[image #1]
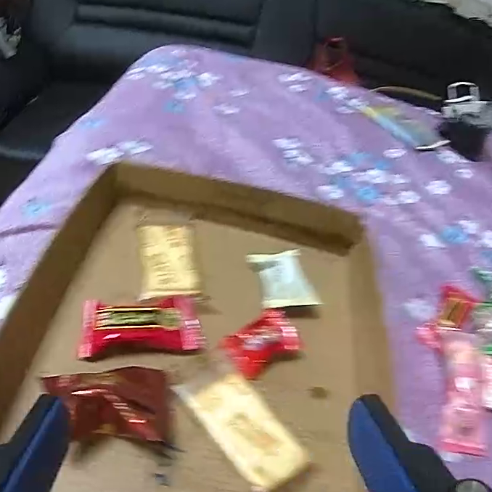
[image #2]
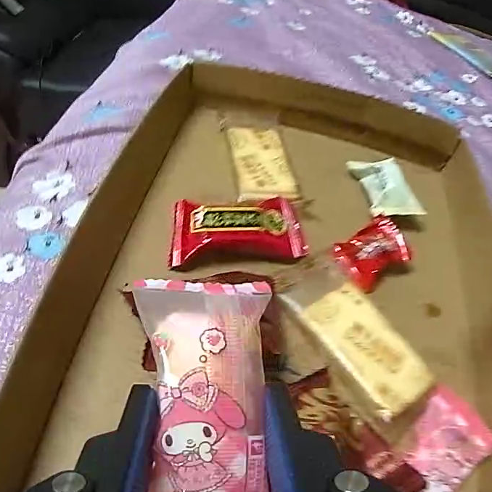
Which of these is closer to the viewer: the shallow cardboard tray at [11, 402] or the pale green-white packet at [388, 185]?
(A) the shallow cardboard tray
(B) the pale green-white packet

(A)

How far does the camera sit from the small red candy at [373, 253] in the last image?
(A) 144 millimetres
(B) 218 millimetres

(B)

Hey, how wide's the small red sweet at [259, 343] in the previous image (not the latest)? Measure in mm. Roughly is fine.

28 millimetres

